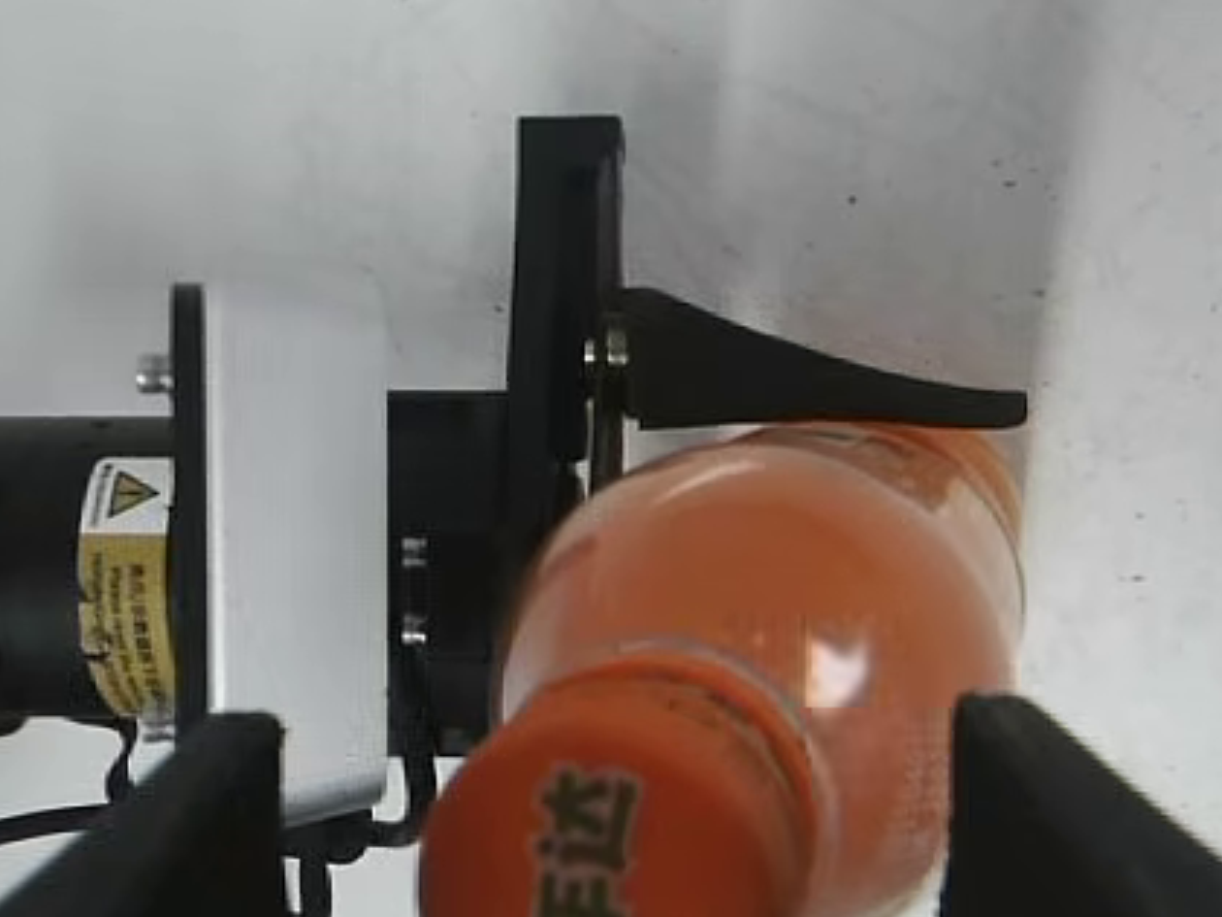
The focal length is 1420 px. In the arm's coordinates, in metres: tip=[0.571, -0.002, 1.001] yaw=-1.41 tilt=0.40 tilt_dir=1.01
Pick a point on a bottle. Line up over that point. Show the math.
Bottle: pixel (830, 612)
Spot straight below the gripper: (618, 814)
Offset right in the image ≈ 0.013 m
Offset up in the image ≈ 0.012 m
Image right, in the arm's axes = (cos(yaw), sin(yaw)) = (cos(-1.41), sin(-1.41)) = (0.160, -0.987)
Image up, in the arm's axes = (-sin(yaw), cos(yaw)) = (0.987, 0.160)
Move = offset right · image right + offset up · image up = 0.013 · (0.160, -0.987) + 0.012 · (0.987, 0.160) = (0.014, -0.011) m
Goal = tip + move = (0.571, -0.002) + (0.014, -0.011) = (0.585, -0.013) m
Length of the move = √(0.014² + (-0.011)²) = 0.018 m
Already lined up (within 0.02 m)? 0.018 < 0.02, so yes
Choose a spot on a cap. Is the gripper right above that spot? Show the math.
Cap: pixel (615, 903)
Spot straight below the gripper: (618, 814)
Offset right in the image ≈ 0.004 m
Offset up in the image ≈ -0.001 m
Image right, in the arm's axes = (cos(yaw), sin(yaw)) = (cos(-1.41), sin(-1.41)) = (0.160, -0.987)
Image up, in the arm's axes = (-sin(yaw), cos(yaw)) = (0.987, 0.160)
Move = offset right · image right + offset up · image up = 0.004 · (0.160, -0.987) + (-0.001) · (0.987, 0.160) = (0.000, -0.004) m
Goal = tip + move = (0.571, -0.002) + (0.000, -0.004) = (0.571, -0.006) m
Length of the move = √(0.000² + (-0.004)²) = 0.004 m
Lined up (within 0.02 m)? 0.004 < 0.02, so yes
